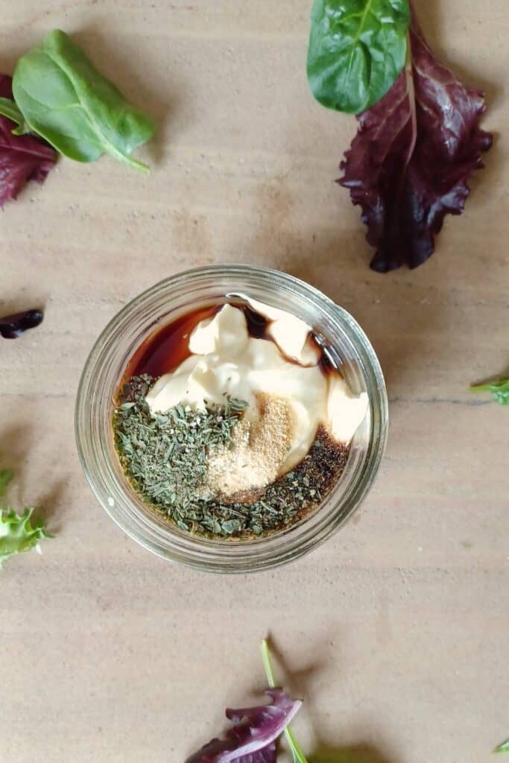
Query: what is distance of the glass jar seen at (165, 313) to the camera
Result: about 32.9 cm
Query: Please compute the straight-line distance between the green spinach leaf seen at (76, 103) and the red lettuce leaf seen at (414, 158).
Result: about 10.2 cm
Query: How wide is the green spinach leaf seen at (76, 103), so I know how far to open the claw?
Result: about 2.5 cm
